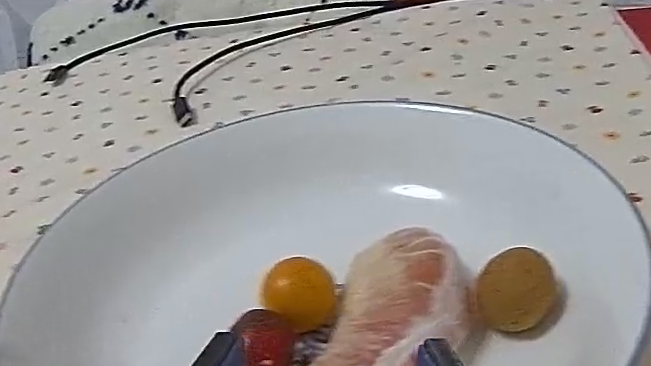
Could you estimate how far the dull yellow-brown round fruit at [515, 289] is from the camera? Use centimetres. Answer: Roughly 22.3 centimetres
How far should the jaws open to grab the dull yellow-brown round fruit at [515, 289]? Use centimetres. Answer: Roughly 2.7 centimetres
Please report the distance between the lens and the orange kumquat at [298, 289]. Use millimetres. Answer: Roughly 237 millimetres
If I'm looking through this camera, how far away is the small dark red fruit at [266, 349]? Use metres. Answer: Roughly 0.216 metres
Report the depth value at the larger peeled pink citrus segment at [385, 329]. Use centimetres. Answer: Roughly 21.7 centimetres
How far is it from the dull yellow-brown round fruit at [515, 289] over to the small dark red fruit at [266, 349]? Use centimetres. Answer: Roughly 7.8 centimetres
